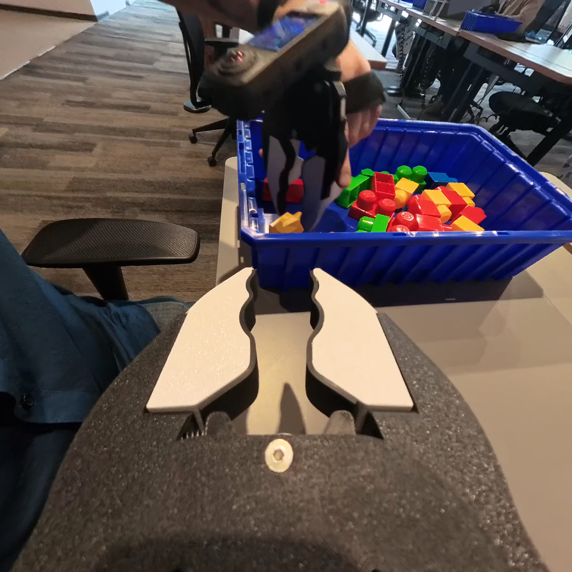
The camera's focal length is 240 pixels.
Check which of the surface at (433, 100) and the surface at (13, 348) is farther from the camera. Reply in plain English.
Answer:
Of the surface at (433, 100) and the surface at (13, 348), the camera is farther from the surface at (433, 100).
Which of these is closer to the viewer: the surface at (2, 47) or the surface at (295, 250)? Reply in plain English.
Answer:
Between the surface at (2, 47) and the surface at (295, 250), the one that comes first in depth is the surface at (295, 250).
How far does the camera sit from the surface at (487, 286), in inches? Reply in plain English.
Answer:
The estimated depth of the surface at (487, 286) from the camera is 13.6 inches.
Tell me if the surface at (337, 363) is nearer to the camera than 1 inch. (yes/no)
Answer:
No.
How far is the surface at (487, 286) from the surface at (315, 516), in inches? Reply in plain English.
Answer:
The segment joining the surface at (487, 286) and the surface at (315, 516) has a length of 16.5 inches.
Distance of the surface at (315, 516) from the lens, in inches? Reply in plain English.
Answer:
In camera coordinates, the surface at (315, 516) has a depth of 1.7 inches.
